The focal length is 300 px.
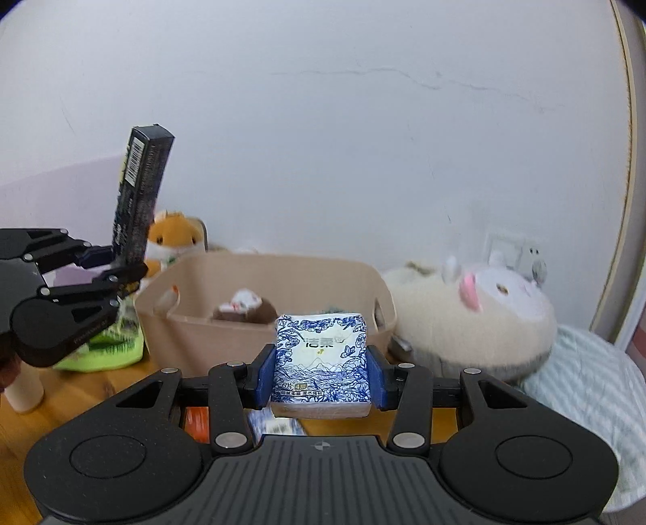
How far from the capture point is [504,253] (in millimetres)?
544

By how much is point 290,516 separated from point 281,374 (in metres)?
0.09

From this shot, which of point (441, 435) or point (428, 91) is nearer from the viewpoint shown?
point (441, 435)

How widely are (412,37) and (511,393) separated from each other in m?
0.62

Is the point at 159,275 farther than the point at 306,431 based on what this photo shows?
Yes

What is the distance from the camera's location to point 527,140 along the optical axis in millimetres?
453

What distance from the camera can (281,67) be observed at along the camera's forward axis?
1.595 feet

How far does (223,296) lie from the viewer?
478 millimetres

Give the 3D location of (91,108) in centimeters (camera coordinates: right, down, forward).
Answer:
(-65.5, -49.4, 56.1)

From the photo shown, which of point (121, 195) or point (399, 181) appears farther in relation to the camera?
point (399, 181)

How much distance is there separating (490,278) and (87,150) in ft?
3.30

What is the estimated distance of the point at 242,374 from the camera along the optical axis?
9.9cm

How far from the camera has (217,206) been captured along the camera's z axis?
24.31 inches

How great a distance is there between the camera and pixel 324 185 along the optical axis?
566mm

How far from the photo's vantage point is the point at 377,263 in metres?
0.61

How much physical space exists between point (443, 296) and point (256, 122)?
0.48 m

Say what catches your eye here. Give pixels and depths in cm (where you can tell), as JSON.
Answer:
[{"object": "orange plush", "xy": [175, 236], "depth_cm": 43.2}, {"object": "tissue pack", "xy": [321, 355], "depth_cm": 13.1}, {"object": "striped cloth", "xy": [585, 388]}, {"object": "desk", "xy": [80, 388], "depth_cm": 29.3}, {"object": "bin", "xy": [242, 335], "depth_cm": 27.3}, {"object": "small brown-and-white plush", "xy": [244, 307], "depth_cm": 40.8}]

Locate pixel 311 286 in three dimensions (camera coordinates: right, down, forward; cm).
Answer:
(-1.6, 0.6, 47.1)
